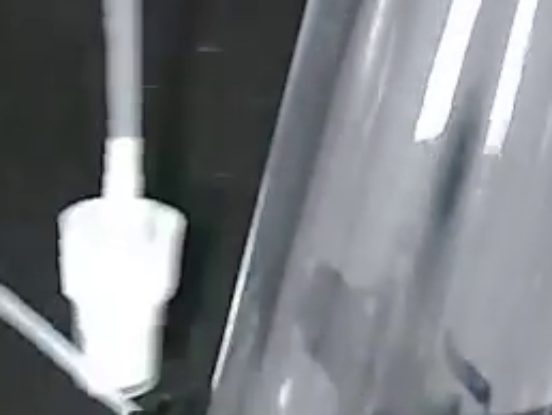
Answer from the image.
### In this photo, does the spot at (420, 262) lie less than 30cm from the point the shot was taken from?
yes

### How much distance separates the camera from the spot at (26, 255)? (in centimetres) Tell me briefly.
The spot at (26, 255) is at a depth of 22.4cm.

### Tell me the distance from the camera to the spot at (78, 129). (in centimetres) Tell me briefly.
The spot at (78, 129) lies at roughly 21.3cm from the camera.

